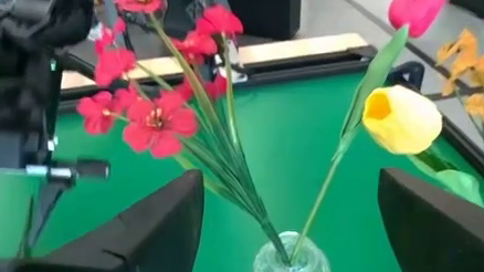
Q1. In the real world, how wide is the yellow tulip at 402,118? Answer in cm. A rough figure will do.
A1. 4cm

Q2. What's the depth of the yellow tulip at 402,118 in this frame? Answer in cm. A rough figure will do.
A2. 17cm

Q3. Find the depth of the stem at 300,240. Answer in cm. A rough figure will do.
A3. 32cm

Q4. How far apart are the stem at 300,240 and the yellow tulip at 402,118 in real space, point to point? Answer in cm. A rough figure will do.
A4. 18cm

